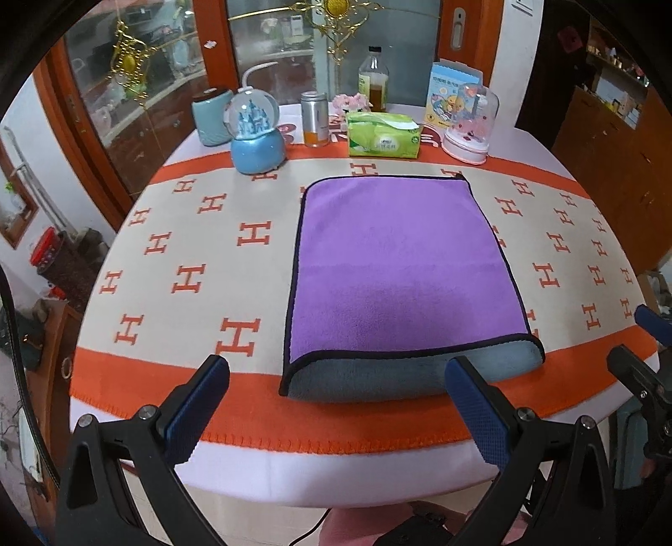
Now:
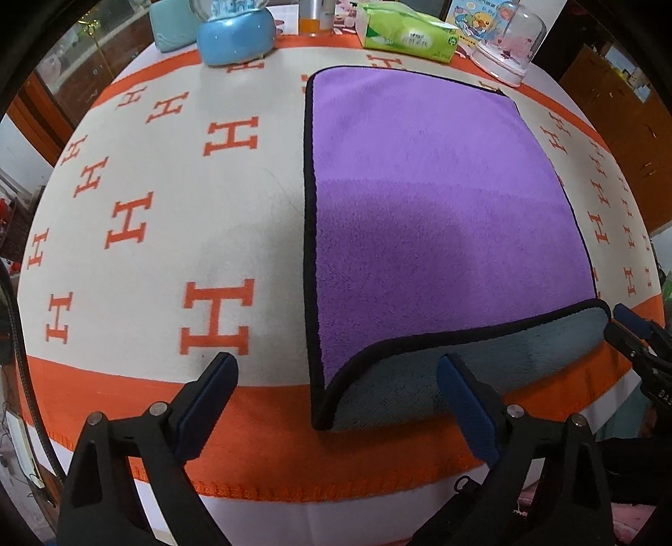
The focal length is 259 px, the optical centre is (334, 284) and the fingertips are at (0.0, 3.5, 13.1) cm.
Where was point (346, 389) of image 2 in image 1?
[295, 372]
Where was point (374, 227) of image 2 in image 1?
[327, 293]
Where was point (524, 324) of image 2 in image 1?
[431, 351]
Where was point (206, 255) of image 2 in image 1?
[235, 304]
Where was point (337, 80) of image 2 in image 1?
[322, 192]
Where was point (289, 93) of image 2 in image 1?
[291, 202]
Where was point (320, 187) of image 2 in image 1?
[301, 270]
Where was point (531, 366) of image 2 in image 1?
[437, 379]
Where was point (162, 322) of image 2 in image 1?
[206, 337]
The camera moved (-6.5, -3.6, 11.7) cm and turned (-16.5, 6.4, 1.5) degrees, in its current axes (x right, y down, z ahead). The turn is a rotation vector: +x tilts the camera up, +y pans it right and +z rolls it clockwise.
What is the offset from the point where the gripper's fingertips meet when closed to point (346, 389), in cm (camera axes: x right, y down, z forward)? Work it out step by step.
Match in image 1: (295, 372)
Lens distortion: small
Without the rotation = (295, 372) rotated by (16.5, -6.4, -1.5) degrees = (269, 297)
Shift in y = 297 - 389 = -92 px
Pixels from centre = 297 - 284 = 13 px
Depth = (focal length * move down - pixels from centre * move ahead) / shift = (259 * (-3.6) - 13 * 11.7) / (-92) = (-932.4 - 152.1) / (-92) = -1084.5 / (-92) = 11.8 cm
Right of the camera ≈ 0.6 cm
Down from the camera ≈ 5.1 cm
Offset = (right, down, depth) - fingertips = (0.6, 5.1, 11.8) - (0.0, 3.5, 13.1) = (0.6, 1.6, -1.3) cm
If I closed now, would that point be between the fingertips? maybe
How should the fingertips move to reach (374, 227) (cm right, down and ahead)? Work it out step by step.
Match in image 1: (327, 293)
Lens distortion: small
Without the rotation = (327, 293) rotated by (16.5, -6.4, -1.5) degrees = (296, 217)
Shift in x = 296 - 374 = -78 px
Pixels from centre = 296 - 334 = -38 px
Depth = (focal length * move right - pixels from centre * move ahead) / shift = (259 * (-6.5) - (-38) * 11.7) / (-78) = (-1683.5 - (-444.6)) / (-78) = -1238.9 / (-78) = 15.9 cm
Right of the camera = (x - centre x) * depth / focal length = (374 - 334) * 15.9 / 259 = 2.5 cm
Down from the camera = (y - centre y) * depth / focal length = (227 - 284) * 15.9 / 259 = -3.5 cm
Offset = (right, down, depth) - fingertips = (2.5, -3.5, 15.9) - (0.0, 3.5, 13.1) = (2.5, -7.0, 2.8) cm
If I closed now, would that point be between the fingertips? no
